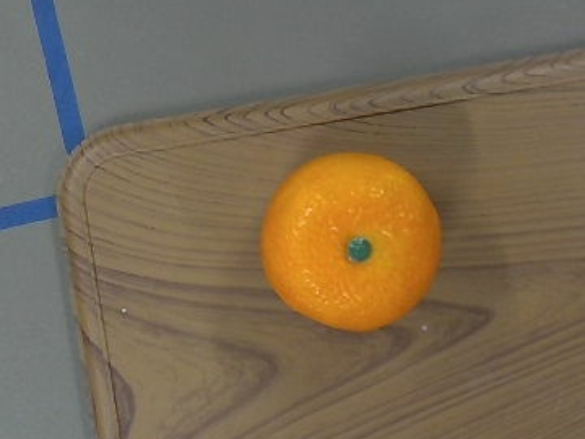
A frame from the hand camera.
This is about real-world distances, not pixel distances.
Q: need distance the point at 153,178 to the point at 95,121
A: 40 mm
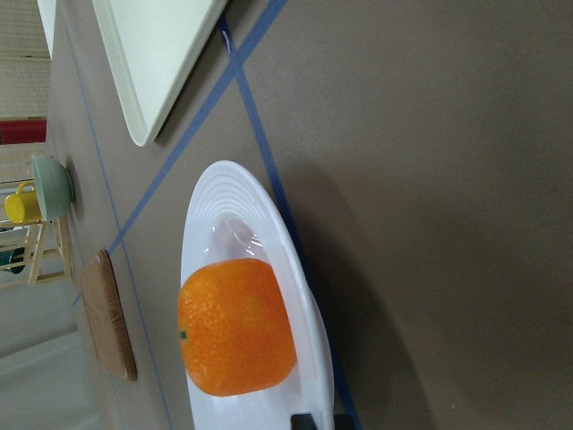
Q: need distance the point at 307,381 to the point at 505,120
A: 114 mm
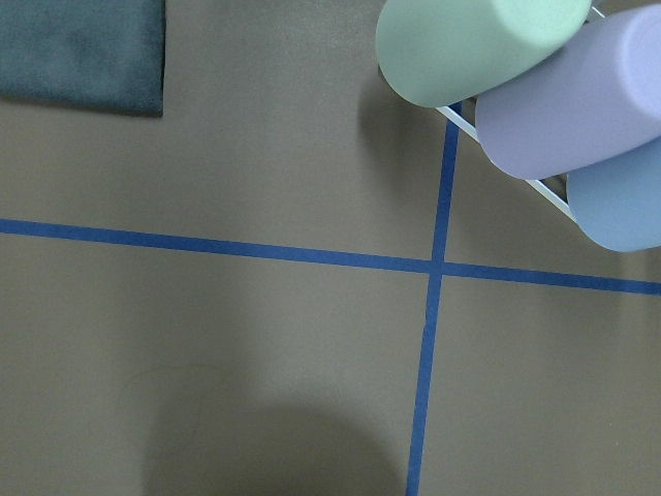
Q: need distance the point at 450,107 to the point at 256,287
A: 196 mm
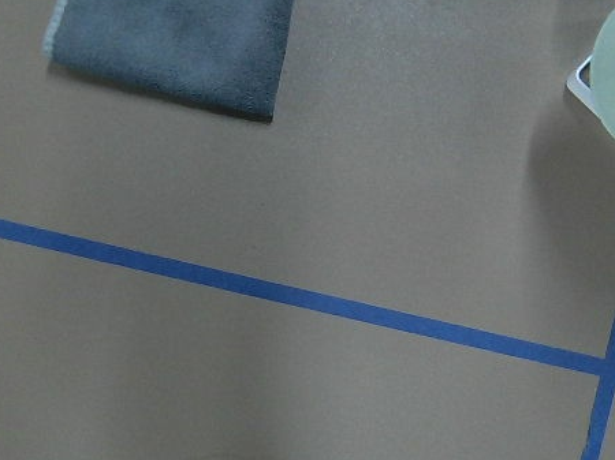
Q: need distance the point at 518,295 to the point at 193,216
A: 184 mm
